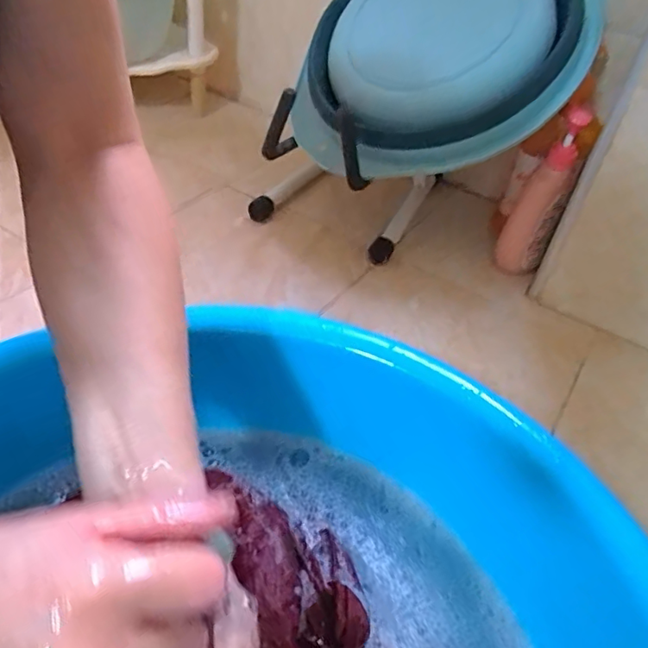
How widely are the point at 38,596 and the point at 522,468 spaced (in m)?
0.27

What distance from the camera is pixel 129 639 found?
0.18 metres

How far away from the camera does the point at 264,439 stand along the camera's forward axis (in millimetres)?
444

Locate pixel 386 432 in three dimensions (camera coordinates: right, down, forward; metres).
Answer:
(0.047, 0.083, 0.413)

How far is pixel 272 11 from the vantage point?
1.00 meters

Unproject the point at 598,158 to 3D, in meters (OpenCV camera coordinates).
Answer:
(0.316, -0.191, 0.624)

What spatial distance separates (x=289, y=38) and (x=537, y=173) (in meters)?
0.54

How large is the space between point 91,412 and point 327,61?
0.63 metres

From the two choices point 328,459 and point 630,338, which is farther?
point 630,338

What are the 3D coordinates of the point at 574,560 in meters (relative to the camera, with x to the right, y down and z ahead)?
(0.148, 0.139, 0.318)

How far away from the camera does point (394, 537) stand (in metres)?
0.40

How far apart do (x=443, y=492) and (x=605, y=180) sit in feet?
1.45

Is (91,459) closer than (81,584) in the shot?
No

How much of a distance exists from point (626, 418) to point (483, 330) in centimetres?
18.6

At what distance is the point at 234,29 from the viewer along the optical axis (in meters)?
1.05

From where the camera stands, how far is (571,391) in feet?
2.04

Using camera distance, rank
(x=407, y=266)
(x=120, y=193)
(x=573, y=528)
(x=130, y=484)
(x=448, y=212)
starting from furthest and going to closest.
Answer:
(x=448, y=212)
(x=407, y=266)
(x=573, y=528)
(x=120, y=193)
(x=130, y=484)

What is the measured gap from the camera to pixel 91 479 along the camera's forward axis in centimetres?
26.4

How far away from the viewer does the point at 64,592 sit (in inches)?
6.97

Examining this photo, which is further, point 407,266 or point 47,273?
point 407,266

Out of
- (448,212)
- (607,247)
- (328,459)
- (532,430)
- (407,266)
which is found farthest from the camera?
(448,212)

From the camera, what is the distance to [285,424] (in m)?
0.45

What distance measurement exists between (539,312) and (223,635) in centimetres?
61.4
